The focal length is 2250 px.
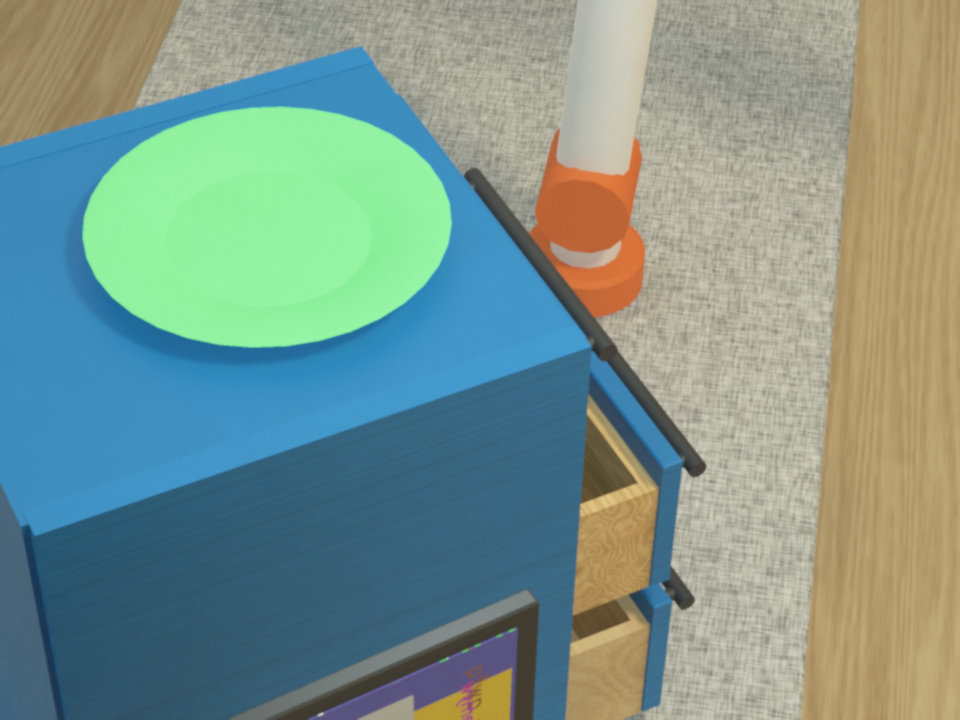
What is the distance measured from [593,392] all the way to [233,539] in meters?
0.28

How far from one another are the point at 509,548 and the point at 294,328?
17.0 centimetres

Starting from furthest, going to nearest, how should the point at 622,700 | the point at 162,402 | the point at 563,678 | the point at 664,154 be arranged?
1. the point at 664,154
2. the point at 622,700
3. the point at 563,678
4. the point at 162,402

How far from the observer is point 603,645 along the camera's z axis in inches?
49.69

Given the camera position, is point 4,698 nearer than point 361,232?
No

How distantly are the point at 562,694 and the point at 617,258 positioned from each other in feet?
1.46

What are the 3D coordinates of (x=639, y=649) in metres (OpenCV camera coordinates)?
(0.091, 0.165, 1.282)

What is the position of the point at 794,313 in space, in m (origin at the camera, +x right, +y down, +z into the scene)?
(0.223, -0.033, 1.600)

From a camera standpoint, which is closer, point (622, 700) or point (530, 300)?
point (530, 300)

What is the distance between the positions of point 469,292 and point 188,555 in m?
0.18

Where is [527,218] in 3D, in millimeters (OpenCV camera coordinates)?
(35, -105, 1670)

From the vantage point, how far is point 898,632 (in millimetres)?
2432

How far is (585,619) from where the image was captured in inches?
52.78

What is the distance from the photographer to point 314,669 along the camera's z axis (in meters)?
1.11

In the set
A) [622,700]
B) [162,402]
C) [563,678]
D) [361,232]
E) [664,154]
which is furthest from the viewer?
[664,154]

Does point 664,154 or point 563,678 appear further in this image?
point 664,154

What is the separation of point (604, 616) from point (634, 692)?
0.05m

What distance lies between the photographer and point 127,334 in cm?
104.6

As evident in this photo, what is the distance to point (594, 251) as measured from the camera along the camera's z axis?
155.2cm

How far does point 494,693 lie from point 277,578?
0.25m

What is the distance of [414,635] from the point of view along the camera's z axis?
112.8 cm

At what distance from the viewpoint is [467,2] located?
1.86m

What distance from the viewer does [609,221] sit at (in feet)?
5.03
